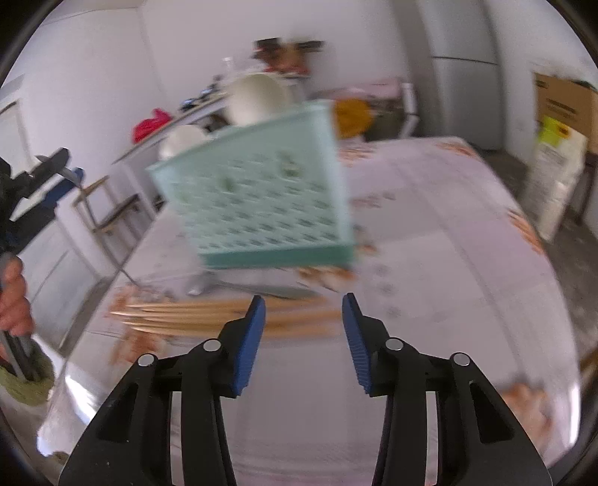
For this image, determine the depth of the spot at (250, 428).
12.4 cm
depth check: the spot at (478, 262) vs the spot at (237, 368), which is farther
the spot at (478, 262)
Which of the spot at (280, 319) and the spot at (251, 408) is at the greater distance from the camera?
the spot at (280, 319)
What depth would a depth sensor at the camera report for the spot at (428, 244)?
21.3 cm
Give me the range from the camera to the spot at (233, 221).
22.6 cm
If you stretched a string from the spot at (237, 368) straight to the spot at (233, 221), how long would it be?
17.8 cm
